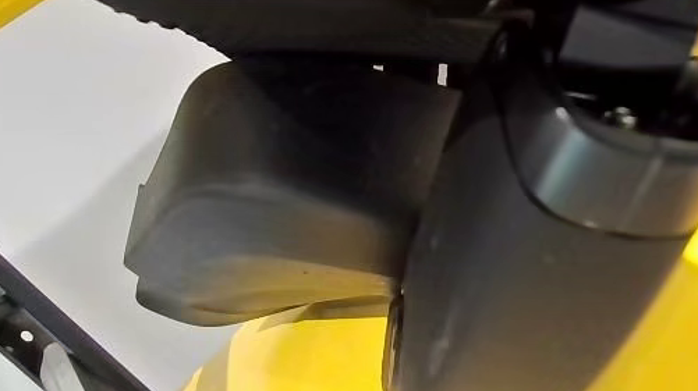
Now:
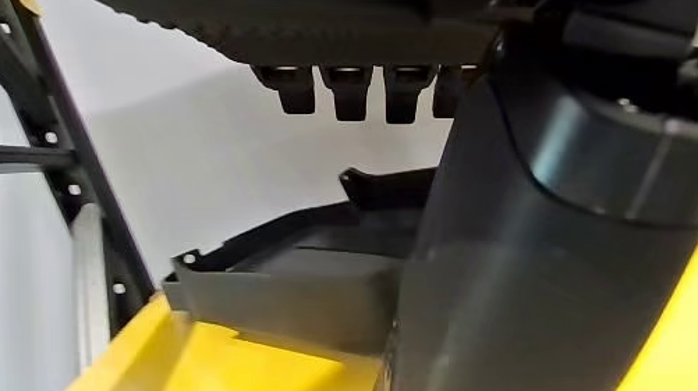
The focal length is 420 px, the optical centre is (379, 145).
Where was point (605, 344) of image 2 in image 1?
on the gripper
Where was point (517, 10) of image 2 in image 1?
on the gripper
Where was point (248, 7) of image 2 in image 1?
on the gripper
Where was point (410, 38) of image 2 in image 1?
on the gripper
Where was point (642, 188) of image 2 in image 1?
on the gripper
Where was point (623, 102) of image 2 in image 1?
on the gripper
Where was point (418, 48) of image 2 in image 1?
on the gripper
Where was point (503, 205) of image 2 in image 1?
on the gripper
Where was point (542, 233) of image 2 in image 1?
on the gripper
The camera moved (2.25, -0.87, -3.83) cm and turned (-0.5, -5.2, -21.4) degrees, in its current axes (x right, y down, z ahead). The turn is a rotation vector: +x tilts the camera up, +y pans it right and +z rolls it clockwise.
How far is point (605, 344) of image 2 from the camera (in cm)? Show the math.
Same point in image 1: it moves with the camera, so can't triangulate
Depth ≈ 6.7 cm
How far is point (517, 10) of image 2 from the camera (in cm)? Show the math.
Same point in image 1: it moves with the camera, so can't triangulate
Depth ≈ 6.1 cm
